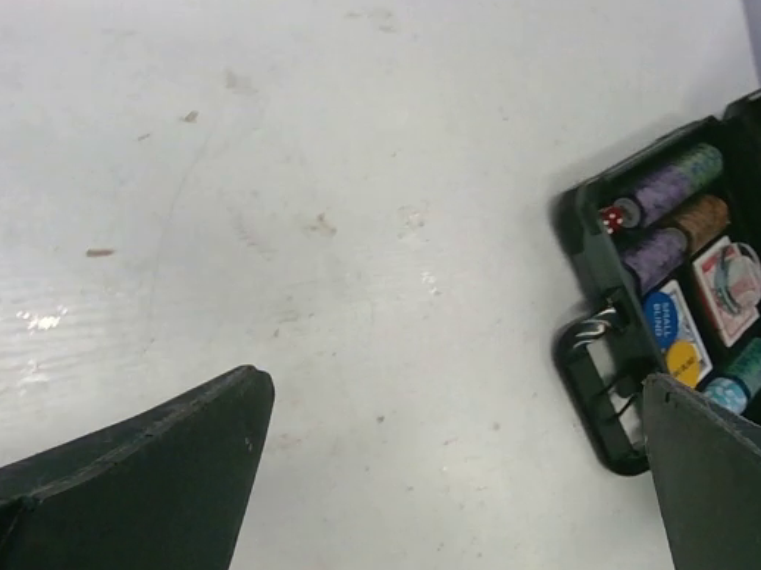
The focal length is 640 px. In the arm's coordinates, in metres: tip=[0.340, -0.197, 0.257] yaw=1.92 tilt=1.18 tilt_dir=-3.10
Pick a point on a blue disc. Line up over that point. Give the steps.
Blue disc: pixel (669, 319)
Going straight down, the gripper lands at: (193, 410)
Error right in the image ≈ 0.369 m
Error up in the image ≈ 0.089 m
Image right, in the arm's axes = (cos(yaw), sin(yaw)) = (cos(1.92), sin(1.92)) = (-0.342, 0.940)
Image up, in the arm's axes = (-sin(yaw), cos(yaw)) = (-0.940, -0.342)
Move = error right × image right + error up × image up = 0.369 × (-0.342, 0.940) + 0.089 × (-0.940, -0.342) = (-0.210, 0.316) m
New position = tip + move = (0.340, -0.197) + (-0.210, 0.316) = (0.130, 0.119) m
Length of the move = √((-0.210)² + 0.316²) = 0.379 m
Already lined up (within 0.02 m)? 0.379 ≥ 0.02, so no
